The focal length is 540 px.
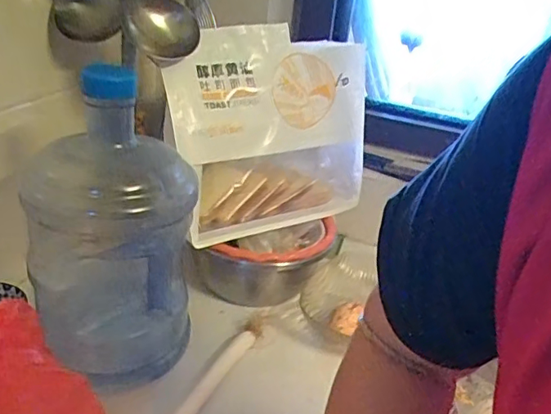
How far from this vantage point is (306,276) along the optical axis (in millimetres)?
869

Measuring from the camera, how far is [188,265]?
781 mm

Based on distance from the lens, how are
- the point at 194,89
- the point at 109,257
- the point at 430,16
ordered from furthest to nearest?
the point at 430,16
the point at 194,89
the point at 109,257

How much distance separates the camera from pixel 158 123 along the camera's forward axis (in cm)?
91.8

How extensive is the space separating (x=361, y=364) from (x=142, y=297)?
14.00 inches

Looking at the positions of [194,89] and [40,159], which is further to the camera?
[194,89]

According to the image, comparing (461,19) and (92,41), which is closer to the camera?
(92,41)

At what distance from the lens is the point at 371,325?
14.95 inches

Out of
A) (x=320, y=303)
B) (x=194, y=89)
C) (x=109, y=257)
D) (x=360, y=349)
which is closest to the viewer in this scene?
(x=360, y=349)

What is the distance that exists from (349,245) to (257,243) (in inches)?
11.17

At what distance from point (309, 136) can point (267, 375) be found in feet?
1.23

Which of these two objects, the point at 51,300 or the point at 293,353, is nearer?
the point at 51,300

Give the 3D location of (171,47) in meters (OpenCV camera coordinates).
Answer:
(-0.170, -0.259, 0.883)

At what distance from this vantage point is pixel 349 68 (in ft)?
2.80

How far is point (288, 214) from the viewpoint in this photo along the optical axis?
34.32 inches

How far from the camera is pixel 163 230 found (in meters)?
0.61

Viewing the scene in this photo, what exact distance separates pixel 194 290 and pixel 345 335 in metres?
0.23

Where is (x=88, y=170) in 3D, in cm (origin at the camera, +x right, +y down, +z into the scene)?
(-19.9, -3.9, 57.6)

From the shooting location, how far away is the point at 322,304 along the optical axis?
0.86 metres

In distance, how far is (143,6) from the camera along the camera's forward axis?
2.320 feet

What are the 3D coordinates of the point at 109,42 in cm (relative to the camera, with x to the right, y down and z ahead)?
(-23.8, -23.7, 77.8)

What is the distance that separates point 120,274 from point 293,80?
419mm

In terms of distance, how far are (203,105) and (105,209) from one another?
27.1cm
